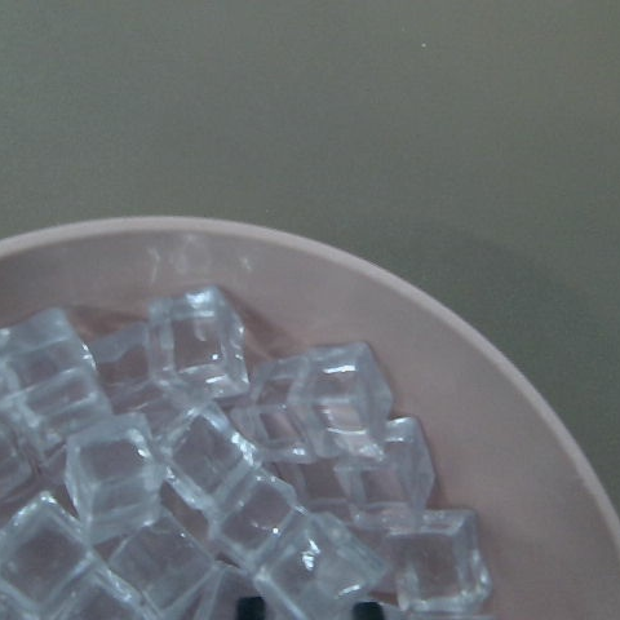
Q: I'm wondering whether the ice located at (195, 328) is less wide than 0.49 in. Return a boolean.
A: False
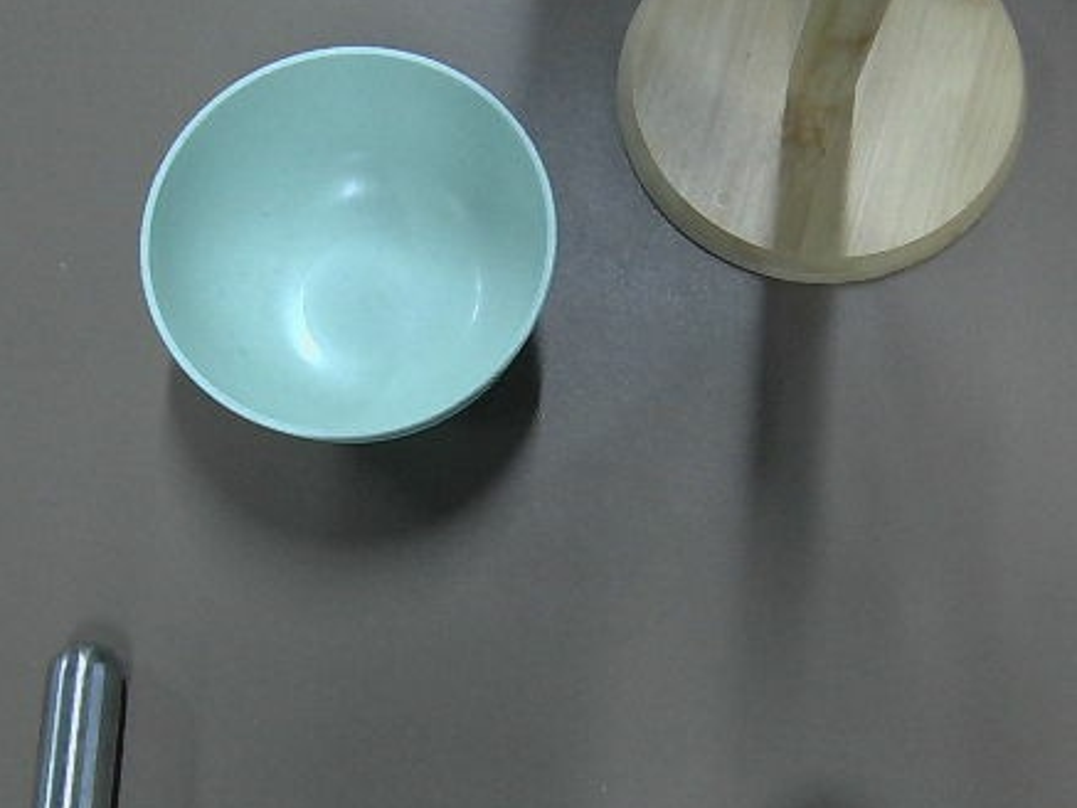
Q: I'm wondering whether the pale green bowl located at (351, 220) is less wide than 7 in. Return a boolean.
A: True
